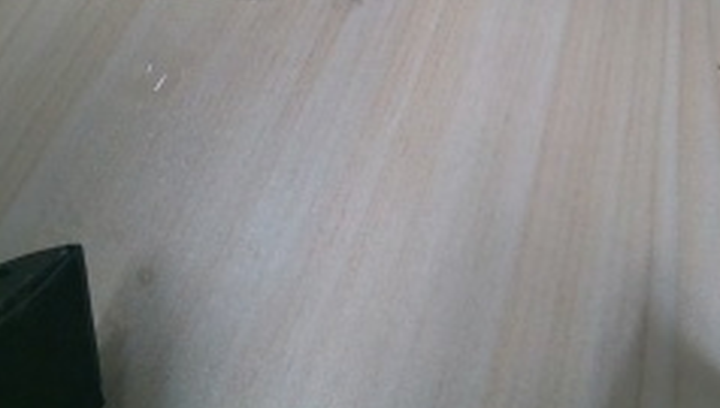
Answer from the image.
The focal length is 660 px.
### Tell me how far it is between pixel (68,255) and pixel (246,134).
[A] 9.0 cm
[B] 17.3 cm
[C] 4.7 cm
[C] 4.7 cm

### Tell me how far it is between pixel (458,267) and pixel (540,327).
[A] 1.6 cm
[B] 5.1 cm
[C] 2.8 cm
[A] 1.6 cm

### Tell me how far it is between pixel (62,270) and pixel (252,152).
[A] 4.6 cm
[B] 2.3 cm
[A] 4.6 cm

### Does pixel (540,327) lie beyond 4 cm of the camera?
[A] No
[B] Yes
[B] Yes

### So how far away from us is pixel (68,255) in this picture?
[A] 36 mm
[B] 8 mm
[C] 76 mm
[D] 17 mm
[C] 76 mm

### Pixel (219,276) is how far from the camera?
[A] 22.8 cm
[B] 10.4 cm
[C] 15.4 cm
[B] 10.4 cm

